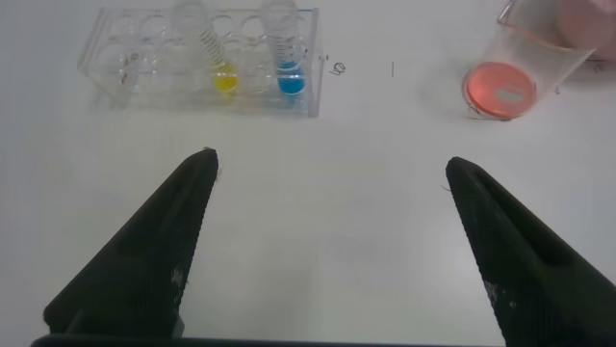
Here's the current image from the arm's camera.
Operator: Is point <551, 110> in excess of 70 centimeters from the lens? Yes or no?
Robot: no
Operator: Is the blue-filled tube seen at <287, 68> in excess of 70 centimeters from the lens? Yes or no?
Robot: no
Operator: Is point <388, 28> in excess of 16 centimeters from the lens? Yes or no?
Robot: yes
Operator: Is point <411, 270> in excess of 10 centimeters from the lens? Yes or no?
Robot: yes
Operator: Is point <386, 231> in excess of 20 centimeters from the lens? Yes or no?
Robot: yes
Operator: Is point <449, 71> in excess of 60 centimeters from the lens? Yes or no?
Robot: no
